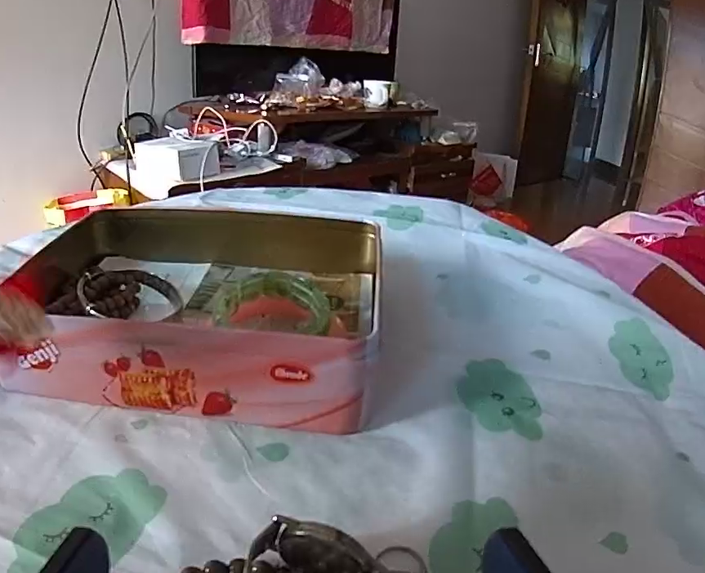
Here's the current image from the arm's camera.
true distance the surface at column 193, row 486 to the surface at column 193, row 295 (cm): 15.6
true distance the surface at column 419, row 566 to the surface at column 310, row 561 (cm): 4.5
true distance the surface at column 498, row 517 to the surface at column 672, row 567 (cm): 8.2
